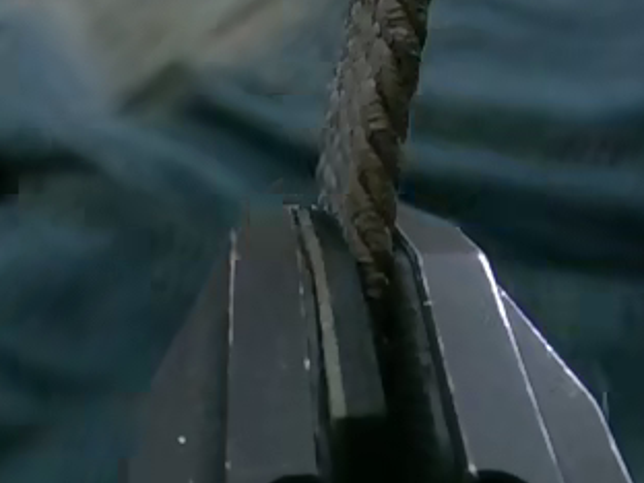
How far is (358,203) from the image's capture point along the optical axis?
78 millimetres

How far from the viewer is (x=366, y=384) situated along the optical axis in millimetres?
65

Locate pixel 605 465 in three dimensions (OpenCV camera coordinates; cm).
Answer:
(2.1, 1.7, 6.2)

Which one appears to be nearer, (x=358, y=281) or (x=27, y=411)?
(x=358, y=281)

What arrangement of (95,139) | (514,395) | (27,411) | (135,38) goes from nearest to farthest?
(514,395), (27,411), (95,139), (135,38)

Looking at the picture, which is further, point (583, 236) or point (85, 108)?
point (85, 108)

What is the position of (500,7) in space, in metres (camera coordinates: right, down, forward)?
(0.069, -0.091, 0.315)

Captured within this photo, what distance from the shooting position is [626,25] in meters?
0.29

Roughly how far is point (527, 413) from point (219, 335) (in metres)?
0.03

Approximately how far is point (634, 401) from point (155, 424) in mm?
157

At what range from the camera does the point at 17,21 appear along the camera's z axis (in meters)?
0.38

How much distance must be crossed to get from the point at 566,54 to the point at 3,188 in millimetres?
203

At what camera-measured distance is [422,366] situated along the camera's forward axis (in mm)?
67

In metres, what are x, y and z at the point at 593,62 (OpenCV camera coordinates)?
(0.092, -0.061, 0.277)

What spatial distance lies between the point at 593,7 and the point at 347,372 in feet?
0.91

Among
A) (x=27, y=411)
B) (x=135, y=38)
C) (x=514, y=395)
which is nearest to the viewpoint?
(x=514, y=395)

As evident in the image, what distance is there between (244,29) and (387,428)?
29.4 centimetres

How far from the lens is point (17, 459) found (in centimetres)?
21.1

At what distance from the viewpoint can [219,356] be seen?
6.7cm

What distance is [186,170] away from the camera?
0.27 m

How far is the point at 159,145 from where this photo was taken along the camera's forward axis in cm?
27.9

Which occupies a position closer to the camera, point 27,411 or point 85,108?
point 27,411

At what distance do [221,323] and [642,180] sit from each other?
0.645ft
